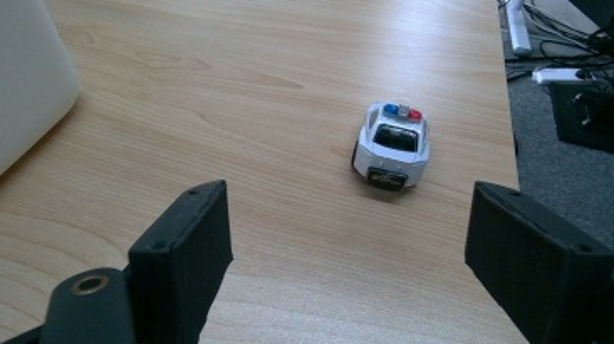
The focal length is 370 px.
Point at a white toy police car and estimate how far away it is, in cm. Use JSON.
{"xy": [391, 148], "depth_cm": 19.9}
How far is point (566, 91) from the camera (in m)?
1.299
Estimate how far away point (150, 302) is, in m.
0.068
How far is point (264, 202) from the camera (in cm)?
20.3
